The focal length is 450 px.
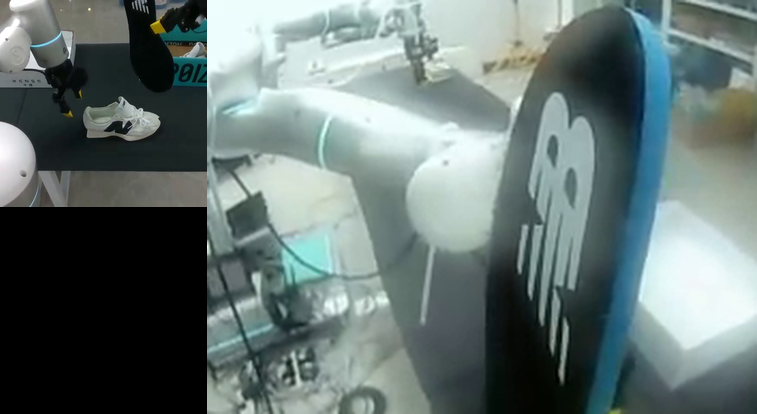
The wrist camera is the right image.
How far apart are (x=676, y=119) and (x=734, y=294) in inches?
111.66

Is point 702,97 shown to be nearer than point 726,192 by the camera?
No

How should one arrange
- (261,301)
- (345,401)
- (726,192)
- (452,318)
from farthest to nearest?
(726,192) > (261,301) > (345,401) > (452,318)

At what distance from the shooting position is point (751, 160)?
9.678 feet

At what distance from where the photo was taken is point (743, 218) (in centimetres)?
236.3

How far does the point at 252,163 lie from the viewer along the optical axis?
4.090 meters

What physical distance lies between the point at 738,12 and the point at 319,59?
3.693 meters

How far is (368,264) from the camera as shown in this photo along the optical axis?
235.9 centimetres

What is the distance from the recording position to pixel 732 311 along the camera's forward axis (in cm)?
66.6

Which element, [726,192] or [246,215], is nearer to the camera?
[246,215]

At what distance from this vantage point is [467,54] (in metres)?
4.680

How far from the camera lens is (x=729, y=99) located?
9.646 feet

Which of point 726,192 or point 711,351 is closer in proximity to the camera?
point 711,351

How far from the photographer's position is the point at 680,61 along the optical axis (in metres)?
3.756

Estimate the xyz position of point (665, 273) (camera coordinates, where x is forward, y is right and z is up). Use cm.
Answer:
(77.2, 33.4, -11.6)

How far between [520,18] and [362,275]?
3.554m

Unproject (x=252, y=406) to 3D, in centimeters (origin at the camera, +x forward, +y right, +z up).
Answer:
(163.7, -102.8, -77.5)

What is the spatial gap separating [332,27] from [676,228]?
117.6cm

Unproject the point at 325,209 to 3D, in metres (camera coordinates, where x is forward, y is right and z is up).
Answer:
(3.004, -1.079, 0.020)

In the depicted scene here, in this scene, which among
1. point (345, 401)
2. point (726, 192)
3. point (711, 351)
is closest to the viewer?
point (711, 351)

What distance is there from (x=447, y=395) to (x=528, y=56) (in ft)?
15.447

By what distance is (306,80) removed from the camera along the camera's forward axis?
13.278 ft

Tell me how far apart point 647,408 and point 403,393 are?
1210mm
